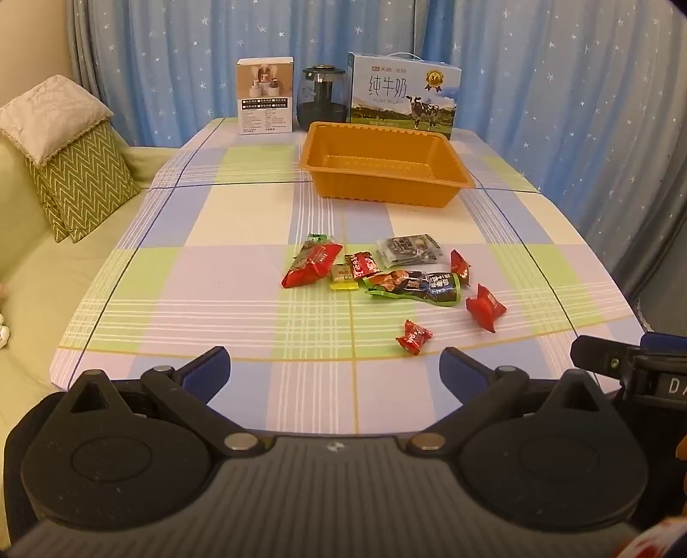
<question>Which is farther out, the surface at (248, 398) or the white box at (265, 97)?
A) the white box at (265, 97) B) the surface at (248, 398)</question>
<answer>A)</answer>
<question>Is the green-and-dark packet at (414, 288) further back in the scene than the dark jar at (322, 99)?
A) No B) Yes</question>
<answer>A)</answer>
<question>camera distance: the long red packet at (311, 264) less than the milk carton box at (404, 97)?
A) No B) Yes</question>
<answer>B)</answer>
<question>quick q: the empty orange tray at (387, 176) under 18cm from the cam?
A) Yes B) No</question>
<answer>B)</answer>
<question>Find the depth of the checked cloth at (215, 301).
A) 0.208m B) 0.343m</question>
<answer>B)</answer>
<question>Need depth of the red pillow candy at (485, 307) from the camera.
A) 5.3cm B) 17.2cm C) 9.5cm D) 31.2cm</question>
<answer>D)</answer>
